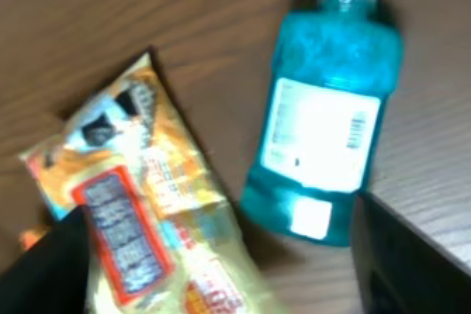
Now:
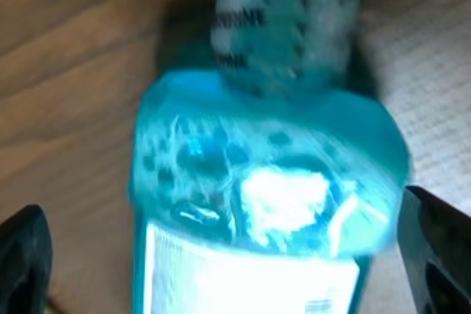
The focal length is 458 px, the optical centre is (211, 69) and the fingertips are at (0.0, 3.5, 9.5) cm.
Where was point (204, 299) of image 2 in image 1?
[301, 112]
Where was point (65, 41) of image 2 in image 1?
[249, 4]
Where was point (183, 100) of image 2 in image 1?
[303, 16]
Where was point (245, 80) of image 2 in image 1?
[330, 3]
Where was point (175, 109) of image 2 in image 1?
[298, 18]
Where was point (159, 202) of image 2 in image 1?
[285, 66]
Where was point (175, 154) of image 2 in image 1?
[296, 39]
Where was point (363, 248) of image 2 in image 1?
[382, 89]
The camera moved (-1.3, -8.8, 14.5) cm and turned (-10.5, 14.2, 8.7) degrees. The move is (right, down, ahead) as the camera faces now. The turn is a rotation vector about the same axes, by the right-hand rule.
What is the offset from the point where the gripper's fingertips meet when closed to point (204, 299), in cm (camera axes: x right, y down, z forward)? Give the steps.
Same point in image 1: (301, 112)
Lens distortion: small
With the camera's turn undone = (301, 112) rotated by (10.5, -14.2, -8.7) degrees = (185, 22)
Disparity in y = 22 - 299 = -277 px
Pixels from centre = 22 - 69 = -47 px
Depth = (focal length * move down - pixels from centre * move ahead) / disparity = (458 * (-8.8) - (-47) * 14.5) / (-277) = (-4030.4 - (-681.5)) / (-277) = -3348.9 / (-277) = 12.1 cm
Right of the camera = (x - centre x) * depth / focal length = (204 - 211) * 12.1 / 458 = -0.2 cm
Down from the camera = (y - centre y) * depth / focal length = (299 - 69) * 12.1 / 458 = 6.1 cm
Offset = (right, down, depth) - fingertips = (-0.2, 6.1, 12.1) - (0.0, 3.5, 9.5) = (-0.2, 2.6, 2.6) cm
Between the fingers? no
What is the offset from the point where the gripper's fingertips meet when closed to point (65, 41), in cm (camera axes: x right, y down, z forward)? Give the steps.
Same point in image 1: (249, 4)
Lens distortion: small
With the camera's turn undone = (249, 4) rotated by (10.5, -14.2, -8.7) degrees = (116, -83)
Disparity in y = -83 - 41 = -124 px
Pixels from centre = -83 - 69 = -152 px
Depth = (focal length * move down - pixels from centre * move ahead) / disparity = (458 * (-8.8) - (-152) * 14.5) / (-124) = (-4030.4 - (-2204)) / (-124) = -1826.4 / (-124) = 14.7 cm
Right of the camera = (x - centre x) * depth / focal length = (65 - 211) * 14.7 / 458 = -4.7 cm
Down from the camera = (y - centre y) * depth / focal length = (41 - 69) * 14.7 / 458 = -0.9 cm
Offset = (right, down, depth) - fingertips = (-4.7, -0.9, 14.7) - (0.0, 3.5, 9.5) = (-4.7, -4.4, 5.2) cm
Between the fingers? no
